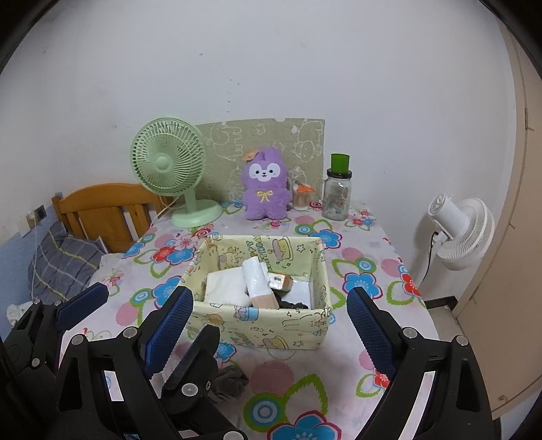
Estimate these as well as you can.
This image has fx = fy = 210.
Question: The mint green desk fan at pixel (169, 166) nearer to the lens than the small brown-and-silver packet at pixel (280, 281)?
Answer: no

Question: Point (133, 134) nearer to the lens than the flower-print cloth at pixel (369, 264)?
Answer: no

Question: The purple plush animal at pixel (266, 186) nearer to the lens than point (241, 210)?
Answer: yes

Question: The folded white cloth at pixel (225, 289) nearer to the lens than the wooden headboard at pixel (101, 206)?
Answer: yes

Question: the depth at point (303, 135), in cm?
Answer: I'd say 59.9 cm.

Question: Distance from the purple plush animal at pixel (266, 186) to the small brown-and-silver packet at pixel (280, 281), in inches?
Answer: Roughly 13.5 in.

